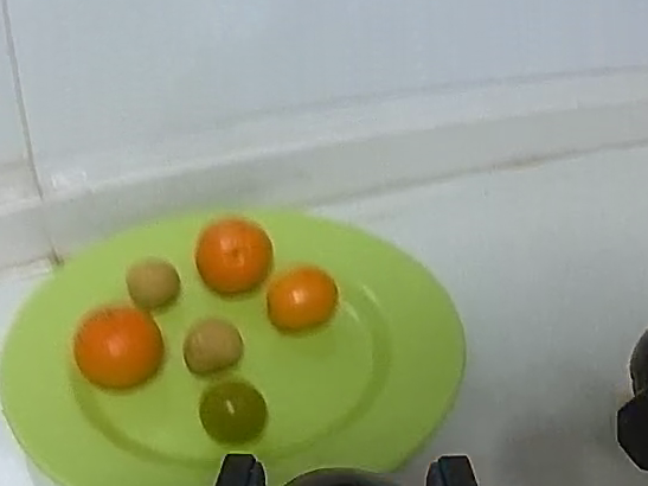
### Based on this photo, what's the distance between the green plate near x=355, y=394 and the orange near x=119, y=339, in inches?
~4 inches

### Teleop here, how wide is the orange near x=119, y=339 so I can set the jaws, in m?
0.04 meters wide.

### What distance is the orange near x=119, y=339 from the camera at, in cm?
The camera is 31 centimeters from the orange near x=119, y=339.

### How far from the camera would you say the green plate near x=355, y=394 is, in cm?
I'd say 33 centimeters.

